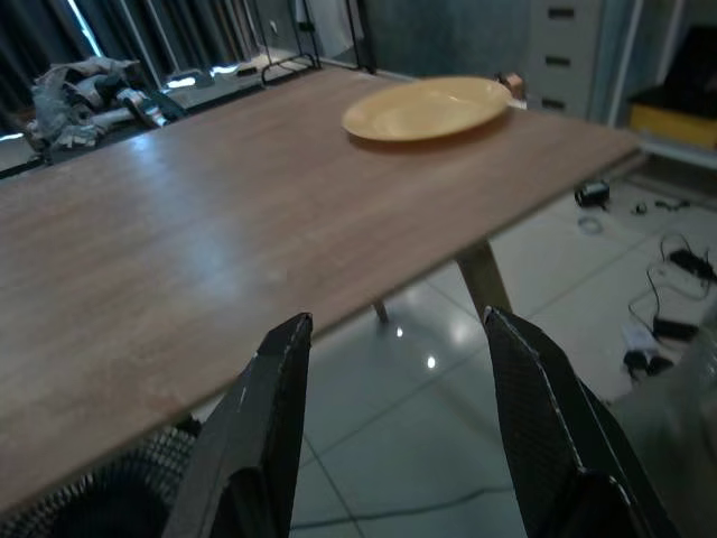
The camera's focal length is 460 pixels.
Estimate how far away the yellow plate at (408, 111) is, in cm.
56.8
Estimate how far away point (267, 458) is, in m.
0.065
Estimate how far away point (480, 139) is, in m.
0.501
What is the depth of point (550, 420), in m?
0.074
